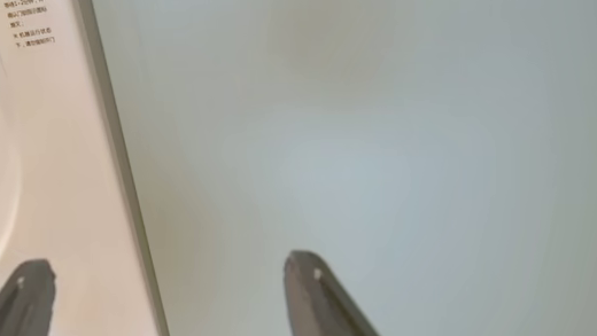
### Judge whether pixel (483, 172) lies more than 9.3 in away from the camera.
yes

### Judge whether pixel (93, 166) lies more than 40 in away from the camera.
no

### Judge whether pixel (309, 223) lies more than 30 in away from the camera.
no

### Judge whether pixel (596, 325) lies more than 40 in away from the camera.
no

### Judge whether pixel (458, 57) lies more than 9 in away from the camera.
yes

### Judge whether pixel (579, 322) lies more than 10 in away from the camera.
yes

